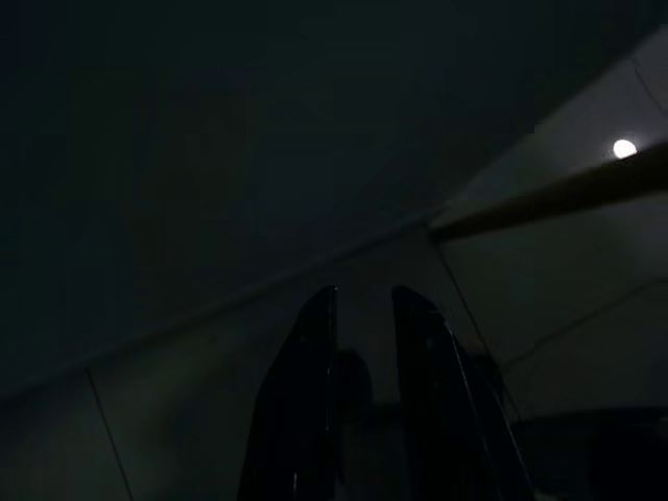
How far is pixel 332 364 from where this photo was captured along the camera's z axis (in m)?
0.082

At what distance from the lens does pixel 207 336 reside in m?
0.582

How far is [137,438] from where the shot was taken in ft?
1.837

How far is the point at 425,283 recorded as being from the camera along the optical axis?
630 mm

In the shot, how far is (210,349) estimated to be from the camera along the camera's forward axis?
0.581 m

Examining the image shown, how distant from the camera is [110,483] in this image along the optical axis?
546 mm

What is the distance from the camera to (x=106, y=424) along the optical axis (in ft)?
1.830

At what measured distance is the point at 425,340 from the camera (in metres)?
0.084

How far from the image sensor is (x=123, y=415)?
0.561m
